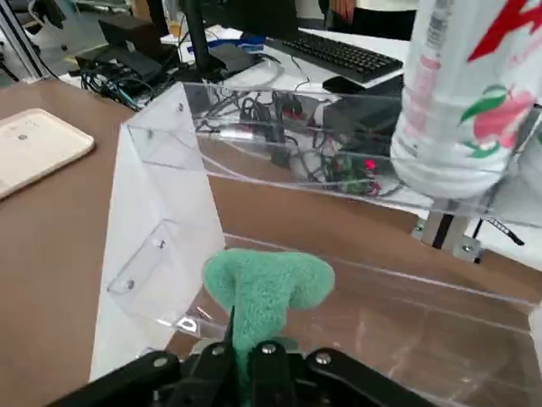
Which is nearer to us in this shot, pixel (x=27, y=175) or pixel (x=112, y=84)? Pixel (x=27, y=175) is nearer the lens.
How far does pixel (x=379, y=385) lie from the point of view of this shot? Somewhere near 89 mm.
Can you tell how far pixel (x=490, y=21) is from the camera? I'd estimate 131 mm.
